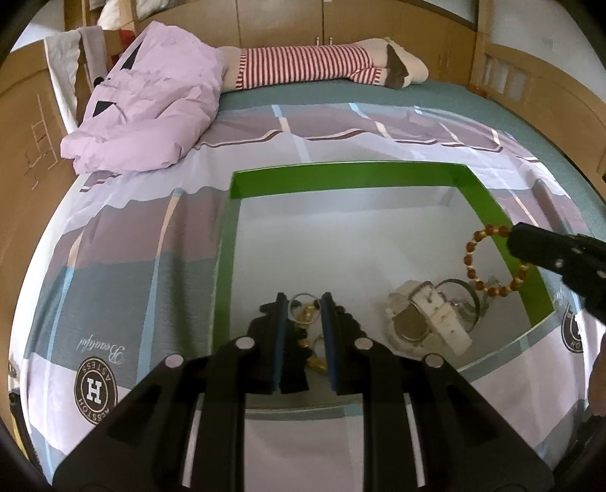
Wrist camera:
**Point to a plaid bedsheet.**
(125, 246)

